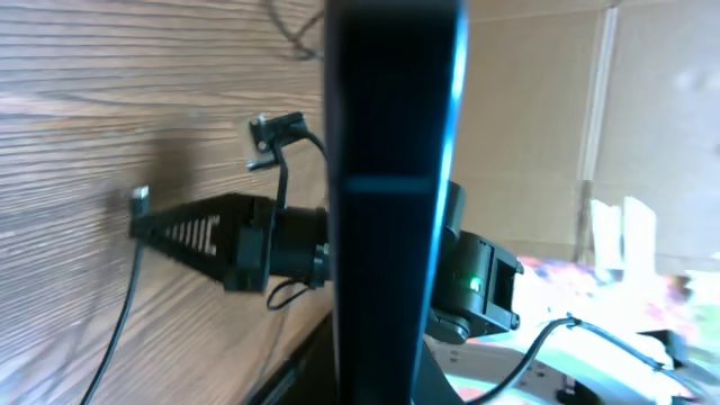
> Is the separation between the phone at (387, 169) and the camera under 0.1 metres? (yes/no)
Yes
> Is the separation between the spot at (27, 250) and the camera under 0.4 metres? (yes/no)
Yes
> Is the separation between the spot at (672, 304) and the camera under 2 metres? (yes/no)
Yes
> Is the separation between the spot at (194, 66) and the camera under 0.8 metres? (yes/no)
Yes
